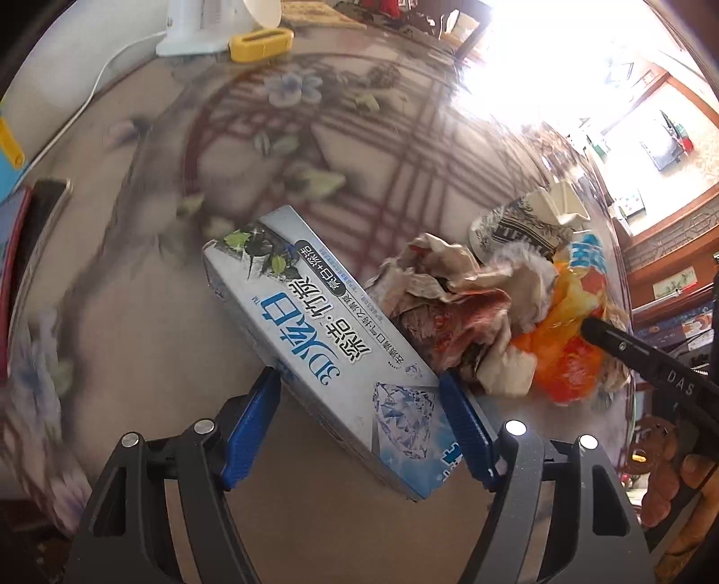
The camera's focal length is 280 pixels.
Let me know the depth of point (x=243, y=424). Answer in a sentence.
It's about 7.6 centimetres away.
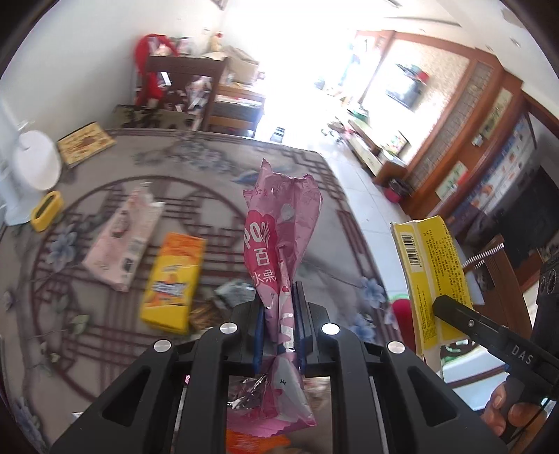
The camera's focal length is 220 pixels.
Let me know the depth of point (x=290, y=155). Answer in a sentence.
It's about 60.0 centimetres away.
